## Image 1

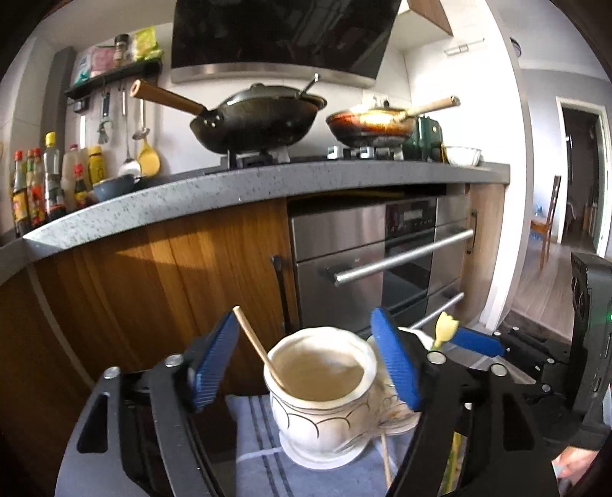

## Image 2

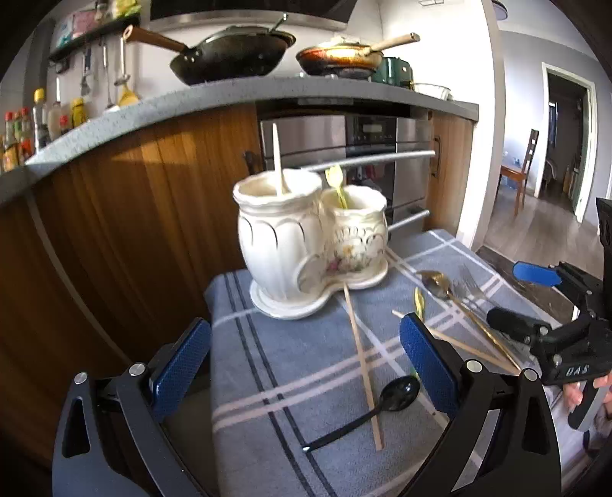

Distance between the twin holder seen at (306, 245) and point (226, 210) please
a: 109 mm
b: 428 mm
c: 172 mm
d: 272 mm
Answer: d: 272 mm
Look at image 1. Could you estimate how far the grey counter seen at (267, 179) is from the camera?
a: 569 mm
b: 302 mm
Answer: b: 302 mm
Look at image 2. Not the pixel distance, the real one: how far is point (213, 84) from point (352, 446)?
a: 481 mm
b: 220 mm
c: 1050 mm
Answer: a: 481 mm
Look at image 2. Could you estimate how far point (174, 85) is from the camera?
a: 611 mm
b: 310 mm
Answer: a: 611 mm
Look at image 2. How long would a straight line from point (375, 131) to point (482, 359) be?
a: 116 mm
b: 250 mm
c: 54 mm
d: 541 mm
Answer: d: 541 mm
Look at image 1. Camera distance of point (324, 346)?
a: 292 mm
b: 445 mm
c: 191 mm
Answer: c: 191 mm
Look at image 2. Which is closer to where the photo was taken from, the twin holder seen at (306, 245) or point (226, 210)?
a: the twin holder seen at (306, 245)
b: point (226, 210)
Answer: a: the twin holder seen at (306, 245)
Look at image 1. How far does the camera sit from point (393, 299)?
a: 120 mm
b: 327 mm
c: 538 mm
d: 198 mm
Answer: c: 538 mm
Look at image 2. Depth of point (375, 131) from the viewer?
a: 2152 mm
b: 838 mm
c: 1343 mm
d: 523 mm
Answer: d: 523 mm
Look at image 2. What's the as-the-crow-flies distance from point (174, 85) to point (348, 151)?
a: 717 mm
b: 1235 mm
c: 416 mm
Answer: a: 717 mm
